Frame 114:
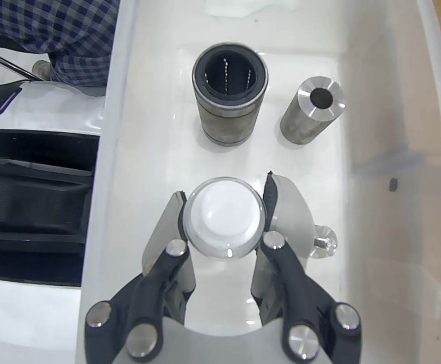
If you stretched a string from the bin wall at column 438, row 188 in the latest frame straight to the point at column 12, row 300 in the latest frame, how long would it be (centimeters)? 64.4 centimetres
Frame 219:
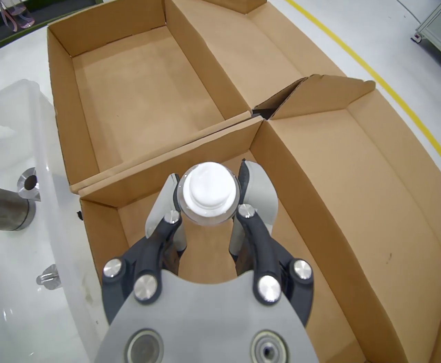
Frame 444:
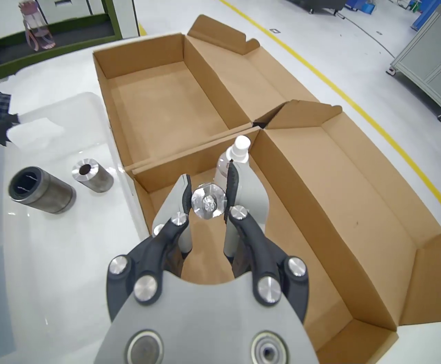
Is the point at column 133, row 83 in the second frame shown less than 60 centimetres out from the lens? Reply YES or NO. YES
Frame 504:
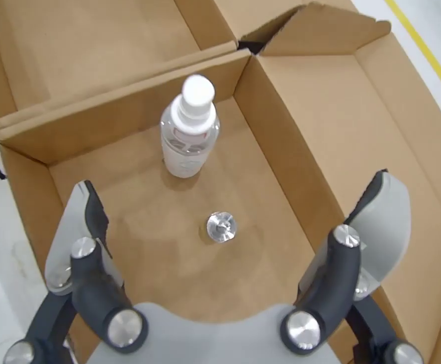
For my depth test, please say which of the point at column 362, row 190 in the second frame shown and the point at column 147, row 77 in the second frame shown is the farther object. the point at column 147, row 77 in the second frame shown
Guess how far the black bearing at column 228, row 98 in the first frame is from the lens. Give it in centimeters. 14.1 centimetres
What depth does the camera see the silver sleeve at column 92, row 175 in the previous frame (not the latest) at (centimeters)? 23.9 centimetres
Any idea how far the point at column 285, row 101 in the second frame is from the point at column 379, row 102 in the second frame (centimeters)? 23.5 centimetres
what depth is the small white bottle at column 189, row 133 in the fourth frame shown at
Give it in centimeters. 13.9 centimetres
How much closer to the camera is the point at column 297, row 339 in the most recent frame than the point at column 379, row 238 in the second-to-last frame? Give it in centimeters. 17.8 centimetres
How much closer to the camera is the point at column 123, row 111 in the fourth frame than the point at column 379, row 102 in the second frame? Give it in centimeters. 6.1 centimetres
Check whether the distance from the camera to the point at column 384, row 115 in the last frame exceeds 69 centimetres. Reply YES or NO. NO
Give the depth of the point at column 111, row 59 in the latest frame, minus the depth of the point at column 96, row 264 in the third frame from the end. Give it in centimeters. 11.3 centimetres
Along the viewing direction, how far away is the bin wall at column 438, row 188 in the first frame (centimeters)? 11.0 centimetres
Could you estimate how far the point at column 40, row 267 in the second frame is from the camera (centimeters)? 19.7 centimetres
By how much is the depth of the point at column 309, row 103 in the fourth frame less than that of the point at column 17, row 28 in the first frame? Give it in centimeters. 13.7 centimetres
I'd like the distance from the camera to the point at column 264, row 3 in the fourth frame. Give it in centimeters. 25.7 centimetres
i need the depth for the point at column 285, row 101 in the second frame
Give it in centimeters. 17.5 centimetres
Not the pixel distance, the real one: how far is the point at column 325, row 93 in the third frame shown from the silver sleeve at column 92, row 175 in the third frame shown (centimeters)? 193.3 centimetres
